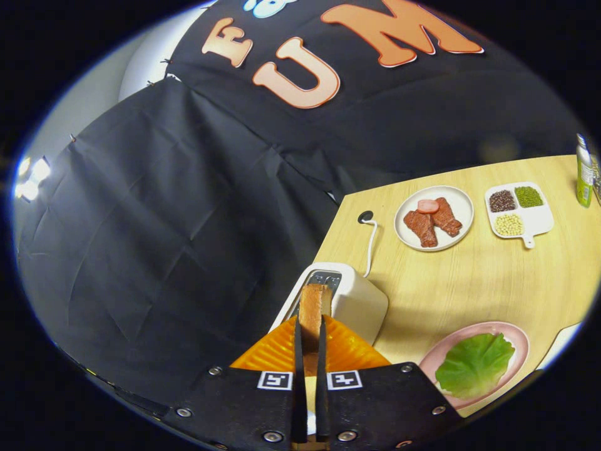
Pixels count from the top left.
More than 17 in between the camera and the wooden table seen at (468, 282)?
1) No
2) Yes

1

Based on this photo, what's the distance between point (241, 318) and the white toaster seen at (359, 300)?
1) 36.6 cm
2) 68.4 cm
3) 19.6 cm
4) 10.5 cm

2

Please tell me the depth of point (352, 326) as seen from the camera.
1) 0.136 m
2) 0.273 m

2

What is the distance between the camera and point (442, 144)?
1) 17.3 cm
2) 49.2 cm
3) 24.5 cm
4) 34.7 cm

2

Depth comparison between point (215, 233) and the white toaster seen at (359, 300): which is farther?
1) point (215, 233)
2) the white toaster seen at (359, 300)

1

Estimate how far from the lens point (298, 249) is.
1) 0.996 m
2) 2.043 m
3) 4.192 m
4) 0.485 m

1

